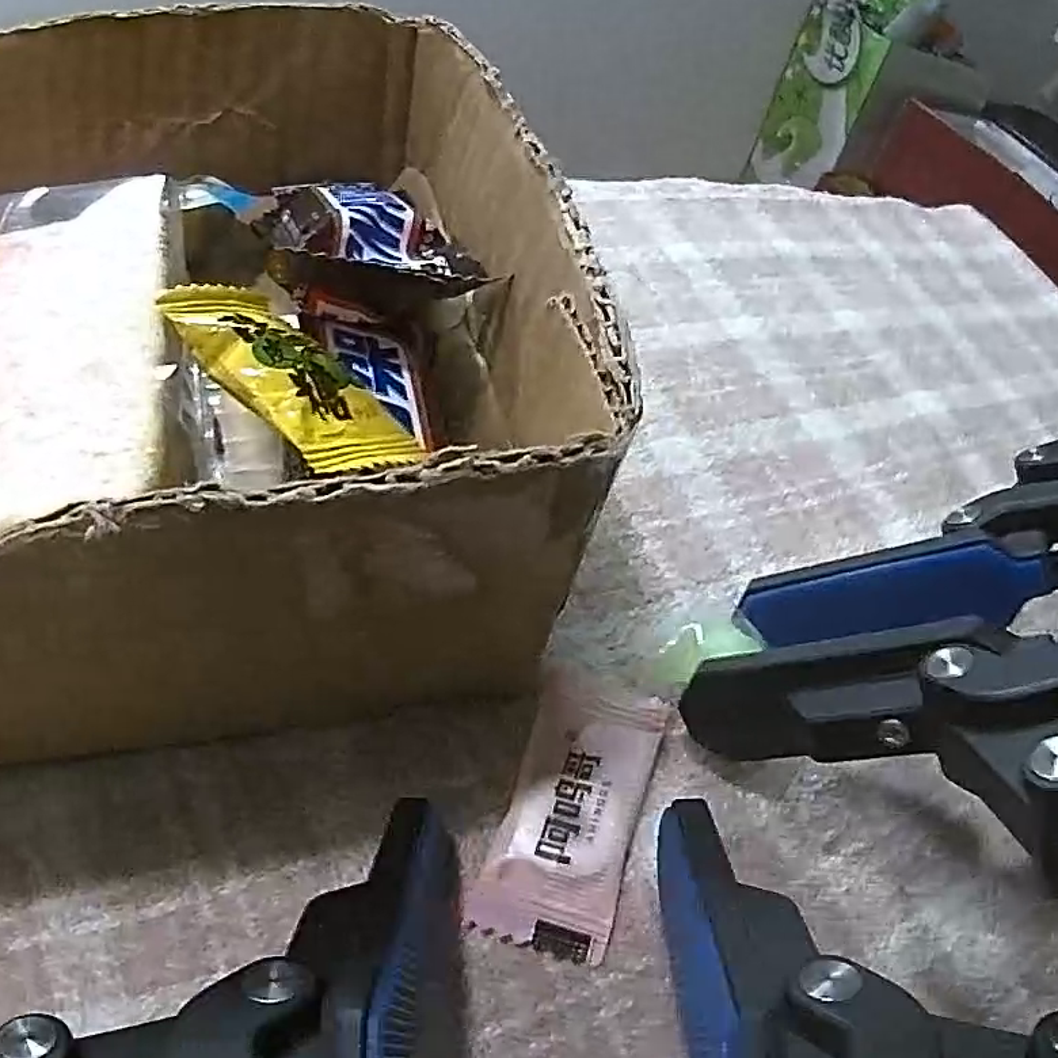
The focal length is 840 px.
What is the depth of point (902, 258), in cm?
28.3
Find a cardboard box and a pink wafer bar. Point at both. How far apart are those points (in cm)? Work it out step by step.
Cardboard box: pixel (171, 616), depth ~ 8.9 cm
Pink wafer bar: pixel (548, 885), depth ~ 12.7 cm
Offset in the image plane ~ 6.1 cm
Depth offset = 12.7 - 8.9 = 3.8 cm
Distance = sqrt(offset in the image plane**2 + depth offset**2) = sqrt(6.1**2 + 3.8**2) = 7.2 cm
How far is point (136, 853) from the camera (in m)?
0.113
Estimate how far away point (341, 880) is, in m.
0.120
